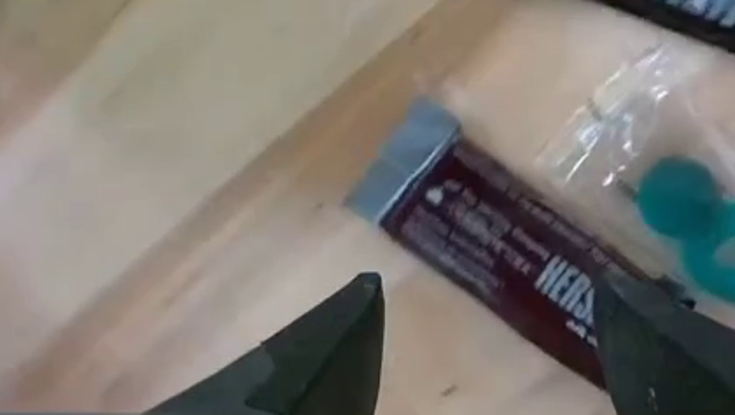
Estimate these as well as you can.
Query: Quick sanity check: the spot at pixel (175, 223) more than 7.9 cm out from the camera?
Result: Yes
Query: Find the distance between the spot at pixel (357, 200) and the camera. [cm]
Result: 14.0 cm
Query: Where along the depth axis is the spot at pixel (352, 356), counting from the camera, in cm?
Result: 8.1 cm
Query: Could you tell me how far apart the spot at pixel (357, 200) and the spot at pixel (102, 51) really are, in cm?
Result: 7.1 cm
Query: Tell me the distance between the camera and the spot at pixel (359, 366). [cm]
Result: 8.4 cm
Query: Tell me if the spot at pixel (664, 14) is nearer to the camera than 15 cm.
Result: Yes
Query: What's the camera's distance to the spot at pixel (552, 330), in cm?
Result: 13.3 cm
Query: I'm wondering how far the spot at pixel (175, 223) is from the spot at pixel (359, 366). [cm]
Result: 8.7 cm
